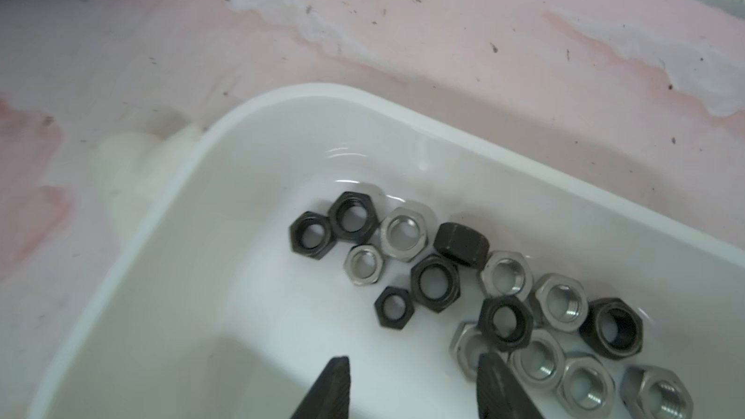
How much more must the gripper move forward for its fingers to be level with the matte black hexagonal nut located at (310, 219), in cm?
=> 7.6 cm.
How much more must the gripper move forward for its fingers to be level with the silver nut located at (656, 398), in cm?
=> 3.2 cm.
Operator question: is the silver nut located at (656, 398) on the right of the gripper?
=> Yes.
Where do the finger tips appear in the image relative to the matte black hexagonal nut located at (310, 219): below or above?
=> Below.
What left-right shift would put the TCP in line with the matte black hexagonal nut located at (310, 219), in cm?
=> Left 5.2 cm.
